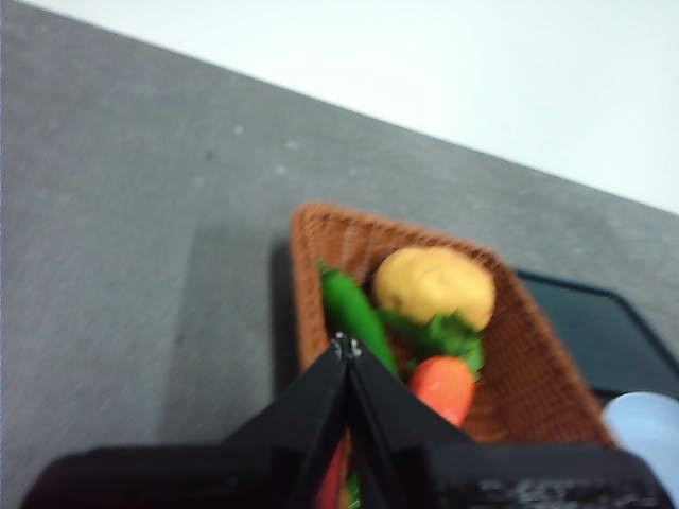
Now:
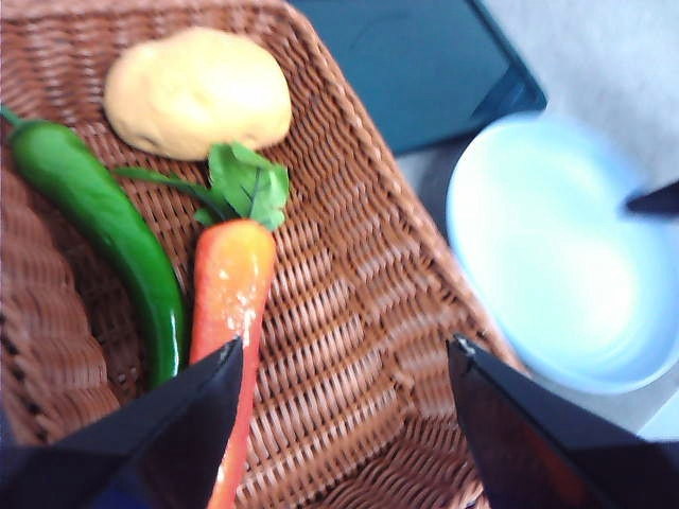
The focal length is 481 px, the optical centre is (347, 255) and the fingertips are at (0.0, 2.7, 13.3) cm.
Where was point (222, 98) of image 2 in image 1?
[455, 283]
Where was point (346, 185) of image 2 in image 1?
[525, 378]
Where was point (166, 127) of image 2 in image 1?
[413, 294]
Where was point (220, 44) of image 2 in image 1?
[455, 259]
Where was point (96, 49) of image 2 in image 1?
[377, 246]
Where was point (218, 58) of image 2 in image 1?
[455, 263]
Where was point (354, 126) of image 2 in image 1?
[538, 334]
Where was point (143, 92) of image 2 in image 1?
[407, 269]
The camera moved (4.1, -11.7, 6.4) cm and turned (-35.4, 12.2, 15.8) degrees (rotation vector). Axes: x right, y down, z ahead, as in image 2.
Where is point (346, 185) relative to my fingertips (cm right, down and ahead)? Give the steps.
Same point in image 1: (525, 378)
Lens distortion: small
With the camera's turn undone = (525, 378) rotated by (35.4, -12.2, -15.8) degrees = (405, 33)
Disparity in y = 33 - 185 = -152 px
Pixels from centre = 33 - 255 = -222 px
Depth = (focal length * move down - pixels from centre * move ahead) / disparity = (481 * (-11.7) - (-222) * 6.4) / (-152) = (-5627.7 - (-1420.8)) / (-152) = -4206.9 / (-152) = 27.7 cm
Right of the camera = (x - centre x) * depth / focal length = (346 - 347) * 27.7 / 481 = -0.1 cm
Down from the camera = (y - centre y) * depth / focal length = (185 - 255) * 27.7 / 481 = -4.0 cm
From the fingertips = (right, down, depth) - fingertips = (-0.1, -4.0, 27.7) - (0.0, 2.7, 13.3) = (-0.1, -6.7, 14.4) cm
If I closed now, would that point be between the fingertips? no
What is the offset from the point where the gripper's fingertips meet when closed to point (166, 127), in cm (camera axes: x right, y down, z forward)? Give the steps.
Same point in image 1: (413, 294)
Lens distortion: small
With the camera's turn undone = (413, 294) rotated by (35.4, -12.2, -15.8) degrees = (273, -36)
Disparity in y = -36 - 127 = -163 px
Pixels from centre = -36 - 255 = -291 px
Depth = (focal length * move down - pixels from centre * move ahead) / disparity = (481 * (-11.7) - (-291) * 6.4) / (-163) = (-5627.7 - (-1862.4)) / (-163) = -3765.3 / (-163) = 23.1 cm
Right of the camera = (x - centre x) * depth / focal length = (166 - 347) * 23.1 / 481 = -8.7 cm
Down from the camera = (y - centre y) * depth / focal length = (127 - 255) * 23.1 / 481 = -6.1 cm
From the fingertips = (right, down, depth) - fingertips = (-8.7, -6.1, 23.1) - (0.0, 2.7, 13.3) = (-8.7, -8.8, 9.8) cm
If I closed now, would that point be between the fingertips? no
